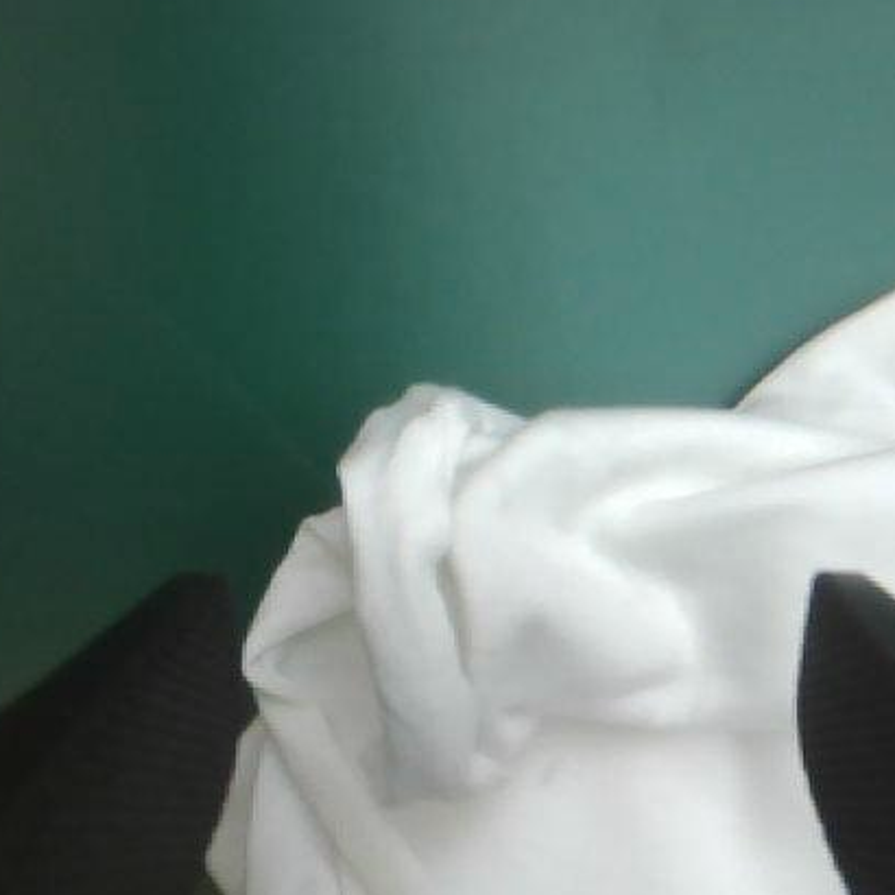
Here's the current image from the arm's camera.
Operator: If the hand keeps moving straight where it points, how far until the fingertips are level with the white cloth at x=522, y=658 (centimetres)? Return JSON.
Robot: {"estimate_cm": 6.6}
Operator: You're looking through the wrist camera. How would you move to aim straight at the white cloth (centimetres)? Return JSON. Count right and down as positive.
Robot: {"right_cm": 0.0, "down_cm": 4.9}
